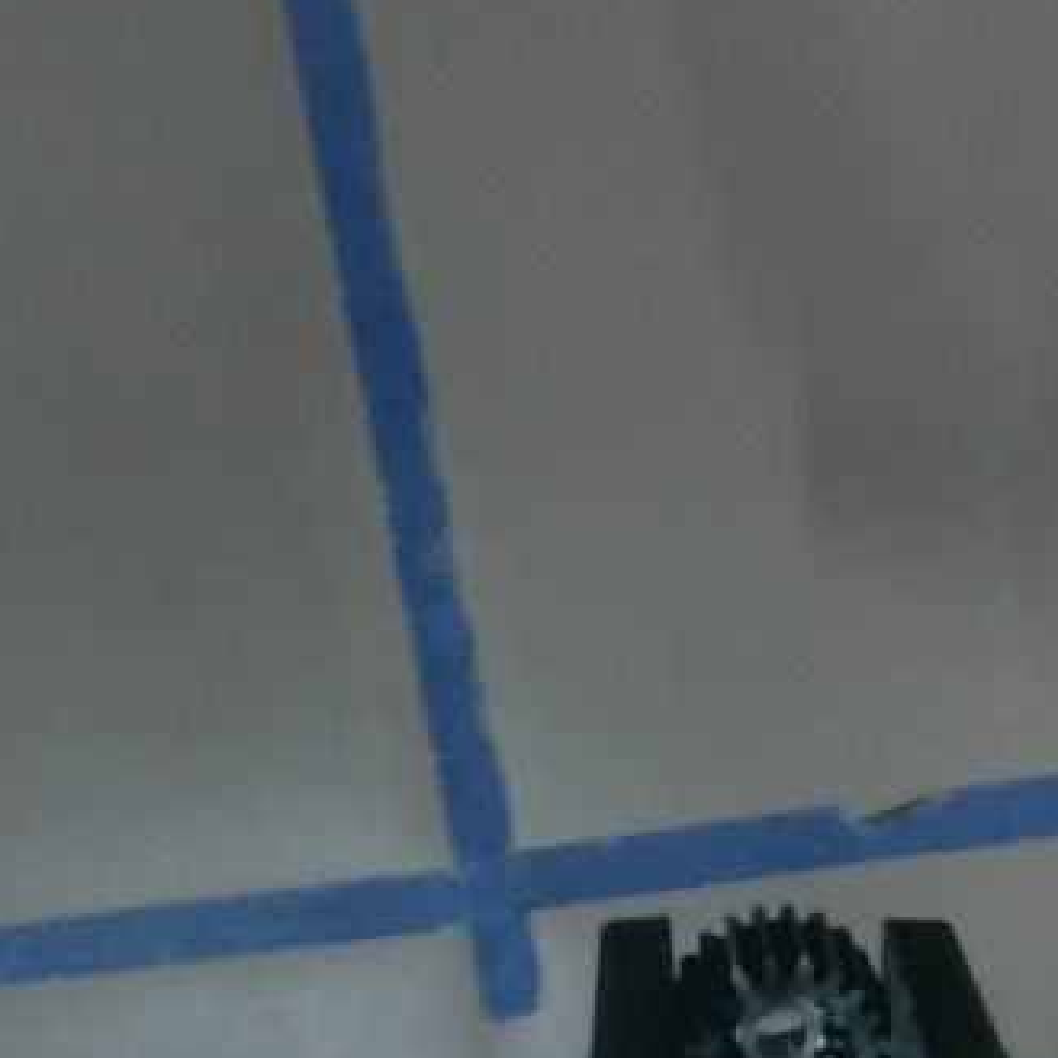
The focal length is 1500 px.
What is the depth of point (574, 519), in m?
0.221
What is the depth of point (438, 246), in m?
0.215
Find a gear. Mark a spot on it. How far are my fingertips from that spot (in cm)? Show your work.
Where the fingertips would meet: at (775, 1014), depth ≈ 16.0 cm
Gear: at (783, 1004), depth ≈ 14.4 cm
Ahead = object depth − fingertip depth = 14.4 − 16.0 = -1.6 cm
Right of the fingertips ≈ -0.1 cm
Down from the fingertips ≈ -0.7 cm
Straight-line distance = √(ahead² + right² + down²) = √((-1.6)² + (-0.1)² + (-0.7)²) = 1.7 cm
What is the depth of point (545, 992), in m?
0.235
